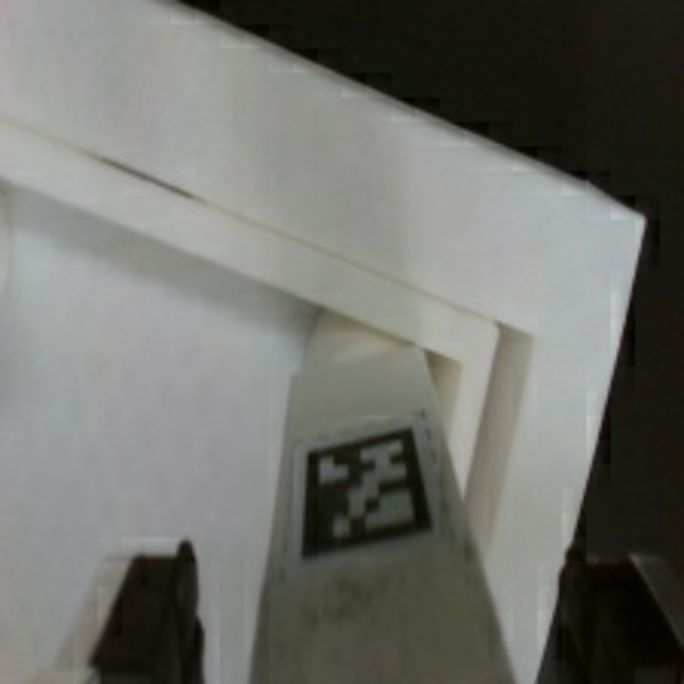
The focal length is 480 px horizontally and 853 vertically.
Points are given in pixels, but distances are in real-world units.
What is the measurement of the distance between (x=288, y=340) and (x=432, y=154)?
53 millimetres

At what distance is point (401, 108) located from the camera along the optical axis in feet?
0.337

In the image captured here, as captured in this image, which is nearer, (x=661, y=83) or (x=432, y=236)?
(x=432, y=236)

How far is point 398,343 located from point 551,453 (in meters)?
0.041

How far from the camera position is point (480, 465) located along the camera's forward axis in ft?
0.404

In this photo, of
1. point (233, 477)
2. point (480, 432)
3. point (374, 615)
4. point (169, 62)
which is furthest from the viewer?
point (233, 477)

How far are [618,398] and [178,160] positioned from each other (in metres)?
0.128

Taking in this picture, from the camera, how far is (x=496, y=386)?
119 mm

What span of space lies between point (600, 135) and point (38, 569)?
17.9cm

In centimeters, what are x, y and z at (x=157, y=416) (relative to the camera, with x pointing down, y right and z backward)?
(1.3, -5.5, -14.1)

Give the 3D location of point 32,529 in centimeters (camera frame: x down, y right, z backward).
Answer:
(3.3, -9.6, -14.7)

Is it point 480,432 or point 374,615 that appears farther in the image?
point 480,432

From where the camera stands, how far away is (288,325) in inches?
5.36

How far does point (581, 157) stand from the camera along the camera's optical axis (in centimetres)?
13.1

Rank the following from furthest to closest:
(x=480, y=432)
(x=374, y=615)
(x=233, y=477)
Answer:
(x=233, y=477)
(x=480, y=432)
(x=374, y=615)

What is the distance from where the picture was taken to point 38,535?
0.148 metres

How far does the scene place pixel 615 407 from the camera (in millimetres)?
145

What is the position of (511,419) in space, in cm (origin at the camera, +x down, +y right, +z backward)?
(1.1, 4.0, -11.7)

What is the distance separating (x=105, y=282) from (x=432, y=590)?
108 millimetres

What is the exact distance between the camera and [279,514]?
0.080 m

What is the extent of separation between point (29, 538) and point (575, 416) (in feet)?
0.516

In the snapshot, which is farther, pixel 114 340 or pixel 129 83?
pixel 114 340

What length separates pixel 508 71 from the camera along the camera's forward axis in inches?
4.98
